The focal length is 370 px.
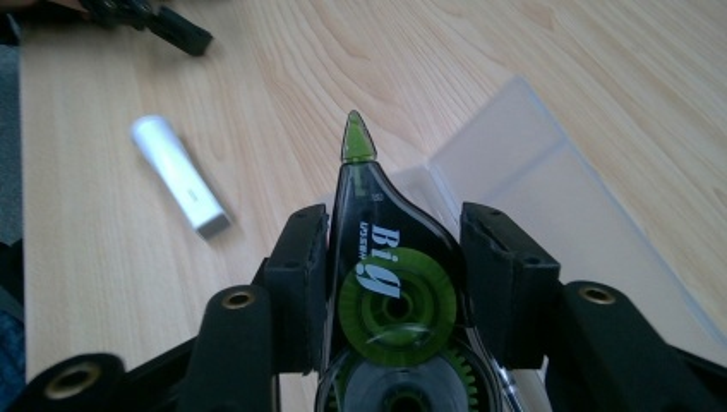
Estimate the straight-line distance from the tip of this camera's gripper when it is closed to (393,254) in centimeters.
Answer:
2.3

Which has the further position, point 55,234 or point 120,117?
point 120,117

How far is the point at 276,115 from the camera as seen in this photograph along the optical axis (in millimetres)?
272

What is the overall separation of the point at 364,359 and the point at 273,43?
11.38 inches

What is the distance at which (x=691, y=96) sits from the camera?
28.1cm

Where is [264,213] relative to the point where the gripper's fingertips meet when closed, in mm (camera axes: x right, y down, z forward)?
(-70, -2, 123)

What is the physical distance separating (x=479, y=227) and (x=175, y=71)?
0.959ft

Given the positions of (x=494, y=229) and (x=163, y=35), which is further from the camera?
(x=163, y=35)

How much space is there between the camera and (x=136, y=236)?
8.98 inches

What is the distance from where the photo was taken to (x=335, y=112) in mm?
273

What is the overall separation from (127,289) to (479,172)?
0.746ft

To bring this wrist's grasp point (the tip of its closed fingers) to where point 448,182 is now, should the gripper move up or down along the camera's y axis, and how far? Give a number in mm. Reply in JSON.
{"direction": "up", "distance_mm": 22}

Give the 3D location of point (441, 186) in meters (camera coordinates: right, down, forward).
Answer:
(0.051, -0.013, 0.244)

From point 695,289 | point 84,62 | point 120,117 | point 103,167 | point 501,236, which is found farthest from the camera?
point 84,62

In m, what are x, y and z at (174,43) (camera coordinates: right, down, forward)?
(-0.146, -0.125, 0.287)

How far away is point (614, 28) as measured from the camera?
1.040 feet

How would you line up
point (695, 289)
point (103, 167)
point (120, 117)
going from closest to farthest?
point (695, 289) < point (103, 167) < point (120, 117)

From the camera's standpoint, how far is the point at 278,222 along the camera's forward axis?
23.2 cm

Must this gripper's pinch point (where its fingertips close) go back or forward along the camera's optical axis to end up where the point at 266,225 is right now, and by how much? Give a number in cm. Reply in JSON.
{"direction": "forward", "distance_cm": 11.9}

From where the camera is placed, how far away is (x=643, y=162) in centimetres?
25.4

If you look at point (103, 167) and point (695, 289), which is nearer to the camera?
point (695, 289)

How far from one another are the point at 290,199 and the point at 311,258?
16.7 cm

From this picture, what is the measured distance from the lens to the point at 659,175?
0.817 ft

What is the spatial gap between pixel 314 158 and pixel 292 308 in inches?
7.52

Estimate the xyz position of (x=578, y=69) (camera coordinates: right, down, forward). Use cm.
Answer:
(17.2, -10.8, 29.5)

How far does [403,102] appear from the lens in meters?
0.28

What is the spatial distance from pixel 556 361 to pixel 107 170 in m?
0.28
